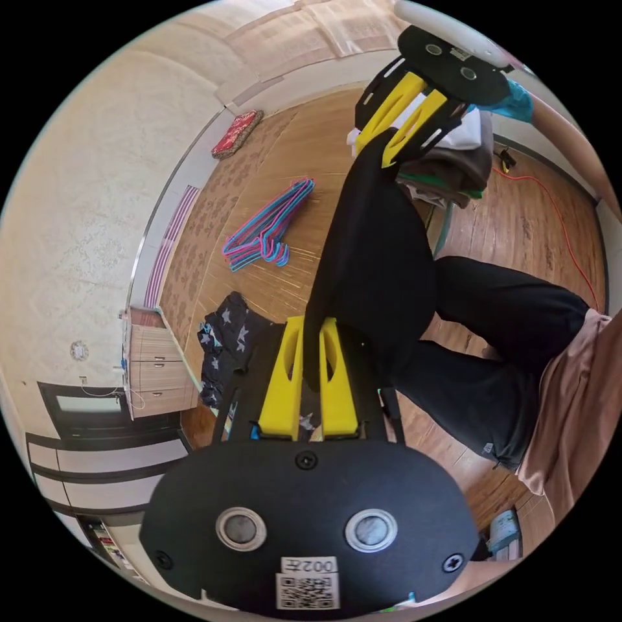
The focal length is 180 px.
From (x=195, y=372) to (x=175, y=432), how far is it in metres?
2.116

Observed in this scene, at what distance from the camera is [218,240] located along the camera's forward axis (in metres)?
0.816

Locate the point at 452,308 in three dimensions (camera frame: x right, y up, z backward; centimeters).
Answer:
(28.8, 1.5, -31.6)

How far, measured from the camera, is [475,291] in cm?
26.9

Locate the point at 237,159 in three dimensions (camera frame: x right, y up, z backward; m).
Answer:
(-0.542, 1.106, -0.950)

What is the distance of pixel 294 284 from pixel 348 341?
435 mm

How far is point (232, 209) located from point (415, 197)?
2.766ft

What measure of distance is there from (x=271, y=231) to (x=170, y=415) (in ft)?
8.869

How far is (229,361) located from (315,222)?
0.564m

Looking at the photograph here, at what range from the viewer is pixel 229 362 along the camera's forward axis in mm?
623

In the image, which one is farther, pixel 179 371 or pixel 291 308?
pixel 179 371

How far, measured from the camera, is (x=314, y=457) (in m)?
0.046

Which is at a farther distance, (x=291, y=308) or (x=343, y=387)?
(x=291, y=308)

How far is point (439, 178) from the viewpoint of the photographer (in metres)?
0.232

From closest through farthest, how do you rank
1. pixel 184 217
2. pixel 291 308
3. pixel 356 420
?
1. pixel 356 420
2. pixel 291 308
3. pixel 184 217

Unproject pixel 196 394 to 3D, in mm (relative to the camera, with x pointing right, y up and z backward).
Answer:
(-1259, -852, -1625)

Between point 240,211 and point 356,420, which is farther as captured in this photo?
point 240,211

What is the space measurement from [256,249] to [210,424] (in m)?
1.842

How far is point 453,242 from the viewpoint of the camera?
674mm

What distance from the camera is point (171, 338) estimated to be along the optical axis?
1.225m

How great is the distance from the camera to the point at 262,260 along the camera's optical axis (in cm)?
60.4

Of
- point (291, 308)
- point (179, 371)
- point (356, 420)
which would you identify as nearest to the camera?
point (356, 420)

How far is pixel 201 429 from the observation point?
1603 millimetres
